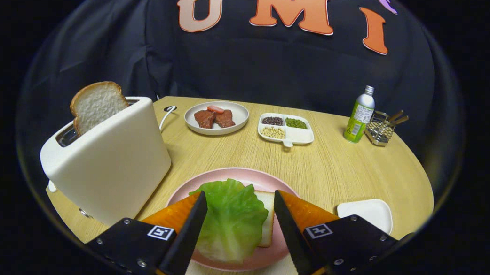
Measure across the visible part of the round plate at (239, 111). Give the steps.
True size ≈ 21.0 cm
Edge pixels: (184, 118), (248, 118)
Size in pixels = 248 - 184 = 64 px
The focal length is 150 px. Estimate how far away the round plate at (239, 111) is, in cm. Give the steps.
Distance from the camera = focal length * true size / size in pixels = 150 * 21.0 / 64 = 49.2 cm
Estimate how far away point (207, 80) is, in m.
0.794
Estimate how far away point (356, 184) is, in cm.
25.6
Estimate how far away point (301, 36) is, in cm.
50.0
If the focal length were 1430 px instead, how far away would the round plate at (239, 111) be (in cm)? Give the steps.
Distance from the camera = focal length * true size / size in pixels = 1430 * 21.0 / 64 = 469.2 cm
